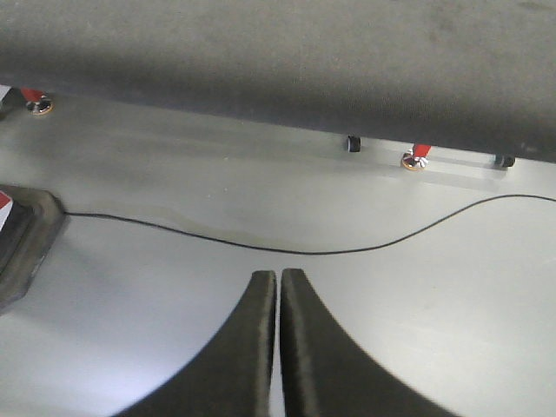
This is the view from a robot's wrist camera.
Looking at this photo, what's the depth of pixel 280,72, in metres?
0.46 m

Looking at this photo, what's the depth of pixel 167,197, in metres?
1.31 m

Looking at this photo, what's the depth of pixel 133,270, in metres?
1.16 m

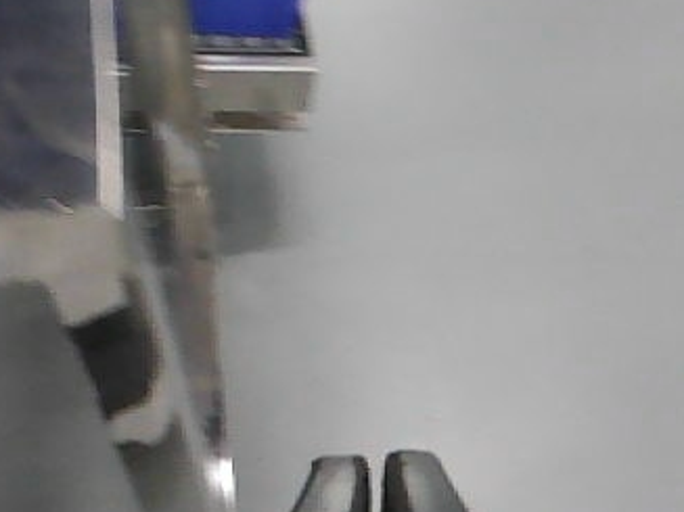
Looking at this photo, what's the depth of pixel 597,487, in metres?
1.19 m

Looking at this photo, what's the depth of pixel 70,233, in metres?
0.40 m

Looking at this photo, what's the depth of pixel 116,164, in metres?
0.41 m

